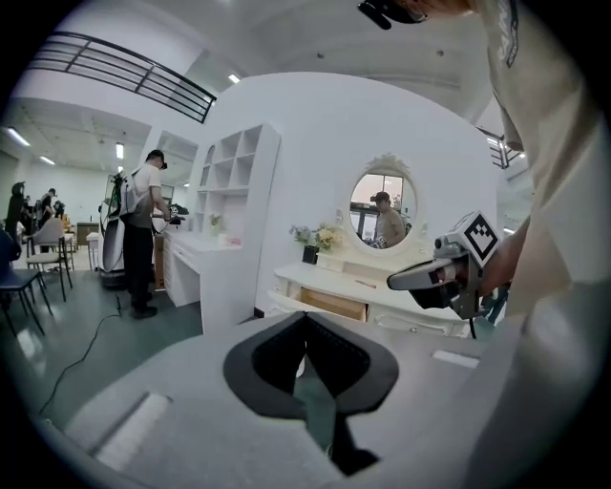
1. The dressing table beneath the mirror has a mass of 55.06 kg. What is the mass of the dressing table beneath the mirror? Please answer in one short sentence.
The dressing table has a mass of 55.06 kg.
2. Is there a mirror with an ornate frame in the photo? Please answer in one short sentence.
Yes, there is a mirror with an ornate frame.
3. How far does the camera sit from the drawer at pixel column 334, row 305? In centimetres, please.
72 centimetres
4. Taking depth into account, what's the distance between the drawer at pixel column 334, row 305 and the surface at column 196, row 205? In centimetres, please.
199 centimetres
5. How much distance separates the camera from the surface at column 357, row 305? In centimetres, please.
66 centimetres
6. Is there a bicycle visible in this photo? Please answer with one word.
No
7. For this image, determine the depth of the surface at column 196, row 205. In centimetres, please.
160 centimetres
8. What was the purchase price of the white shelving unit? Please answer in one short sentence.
The photo does not show the purchase price of the white shelving unit.
